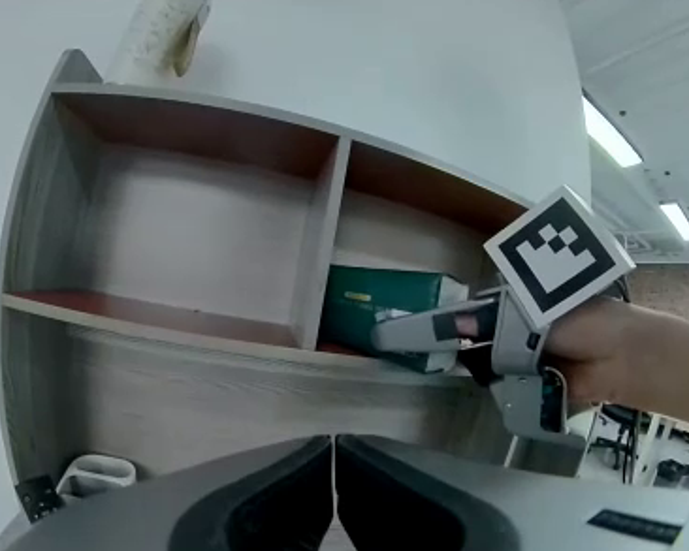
- What is the distance between the camera and the pack @ (384, 296) (metres)?
- 0.252 metres
- Is point (251, 283) nearer than 0.1 metres to the camera or not?
- Nope
- What depth does the camera see point (539, 301) at (metres)?
- 0.153 metres
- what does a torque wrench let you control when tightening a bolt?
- how much torque you apply
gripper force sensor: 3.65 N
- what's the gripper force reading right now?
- 3.65 n
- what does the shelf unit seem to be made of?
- wood or wood-look board
- Which lies at the greater depth: point (91, 98) or point (247, 209)?
- Point (247, 209)
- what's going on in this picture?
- someone's hand is using a gripper with a black and white marker on it to reach for a green package in a shelf unit, with part of a room visible off to the right.
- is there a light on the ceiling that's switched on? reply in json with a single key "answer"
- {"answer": "yes"}
